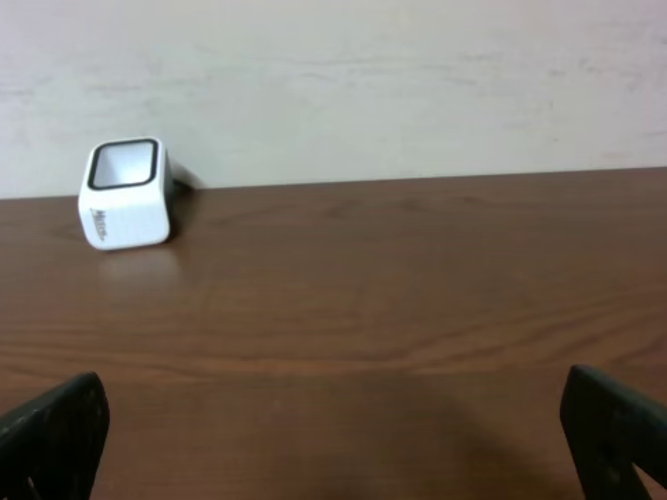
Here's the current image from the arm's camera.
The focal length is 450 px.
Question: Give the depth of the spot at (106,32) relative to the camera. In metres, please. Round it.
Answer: ~0.51 metres

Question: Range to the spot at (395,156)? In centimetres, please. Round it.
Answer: ~59 centimetres

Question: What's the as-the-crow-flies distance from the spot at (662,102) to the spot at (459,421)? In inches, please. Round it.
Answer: ~20 inches

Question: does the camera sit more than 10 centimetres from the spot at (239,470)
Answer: yes

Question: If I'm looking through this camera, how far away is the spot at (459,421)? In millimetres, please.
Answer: ~277 millimetres

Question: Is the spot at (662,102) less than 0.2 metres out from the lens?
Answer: no

